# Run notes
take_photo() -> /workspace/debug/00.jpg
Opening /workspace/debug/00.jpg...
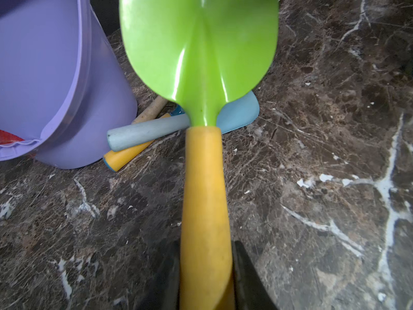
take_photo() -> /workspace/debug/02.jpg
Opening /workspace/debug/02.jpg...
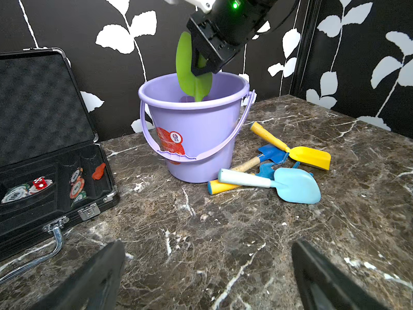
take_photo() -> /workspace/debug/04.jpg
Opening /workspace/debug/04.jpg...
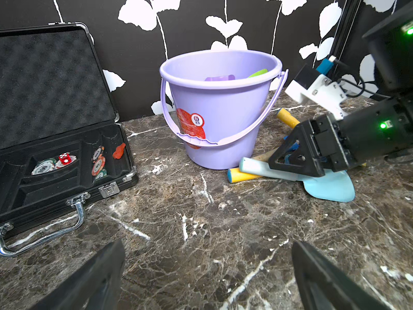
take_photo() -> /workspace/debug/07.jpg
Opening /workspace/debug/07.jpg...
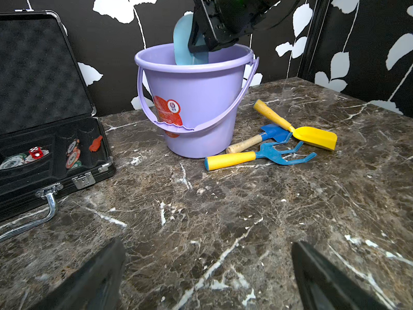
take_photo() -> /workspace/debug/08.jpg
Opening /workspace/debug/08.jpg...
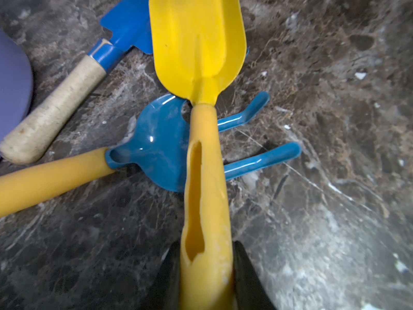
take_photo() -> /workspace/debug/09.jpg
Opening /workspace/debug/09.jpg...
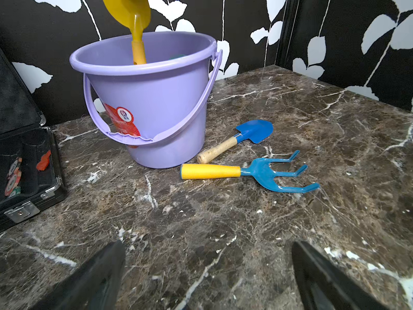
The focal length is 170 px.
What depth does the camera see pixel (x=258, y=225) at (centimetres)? 24.2 cm
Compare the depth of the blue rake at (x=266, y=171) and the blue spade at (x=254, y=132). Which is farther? the blue spade
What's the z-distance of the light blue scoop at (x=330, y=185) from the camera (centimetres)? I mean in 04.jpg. 30.9 cm
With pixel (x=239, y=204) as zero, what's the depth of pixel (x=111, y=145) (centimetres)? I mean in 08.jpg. 2.1 cm
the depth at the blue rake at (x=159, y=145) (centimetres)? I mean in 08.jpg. 12.1 cm
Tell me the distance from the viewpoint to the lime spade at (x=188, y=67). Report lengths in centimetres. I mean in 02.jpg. 30.0 cm
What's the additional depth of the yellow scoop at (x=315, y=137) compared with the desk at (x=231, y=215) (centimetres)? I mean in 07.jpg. 12.2 cm
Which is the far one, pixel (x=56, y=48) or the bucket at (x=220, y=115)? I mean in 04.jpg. pixel (x=56, y=48)
